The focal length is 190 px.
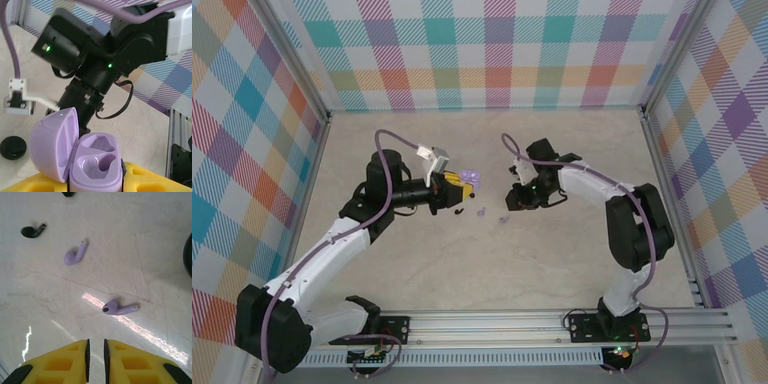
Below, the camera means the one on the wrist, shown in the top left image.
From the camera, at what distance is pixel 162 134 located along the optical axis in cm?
61.1

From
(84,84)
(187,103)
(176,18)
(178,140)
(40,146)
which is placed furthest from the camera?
(187,103)

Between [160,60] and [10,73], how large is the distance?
1.417 ft

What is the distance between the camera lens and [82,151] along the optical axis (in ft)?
0.259

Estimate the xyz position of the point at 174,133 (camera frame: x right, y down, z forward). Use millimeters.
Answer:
(269, 130, 640)

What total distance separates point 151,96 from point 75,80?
0.568 metres

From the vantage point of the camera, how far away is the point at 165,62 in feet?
2.297

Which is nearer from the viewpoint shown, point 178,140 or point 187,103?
point 178,140

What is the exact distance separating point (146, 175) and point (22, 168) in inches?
13.18

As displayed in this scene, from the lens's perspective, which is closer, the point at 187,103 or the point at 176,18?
the point at 176,18

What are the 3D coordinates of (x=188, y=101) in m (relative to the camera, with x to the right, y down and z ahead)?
(0.363, 0.023, 0.734)

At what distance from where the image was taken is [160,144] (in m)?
0.567

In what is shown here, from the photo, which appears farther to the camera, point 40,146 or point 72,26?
point 72,26

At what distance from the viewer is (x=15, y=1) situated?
0.753 m

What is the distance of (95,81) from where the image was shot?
0.264 meters

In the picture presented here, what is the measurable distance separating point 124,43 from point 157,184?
0.623 ft

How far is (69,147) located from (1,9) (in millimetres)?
157

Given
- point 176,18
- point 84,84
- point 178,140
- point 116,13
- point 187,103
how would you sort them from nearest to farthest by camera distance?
point 116,13 → point 176,18 → point 84,84 → point 178,140 → point 187,103

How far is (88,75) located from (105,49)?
0.042 meters

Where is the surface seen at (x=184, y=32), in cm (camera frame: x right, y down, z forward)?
(10.7, -7.7, 23.1)

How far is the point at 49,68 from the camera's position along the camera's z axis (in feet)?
2.064

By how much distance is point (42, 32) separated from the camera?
23.1 cm

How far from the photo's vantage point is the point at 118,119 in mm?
574
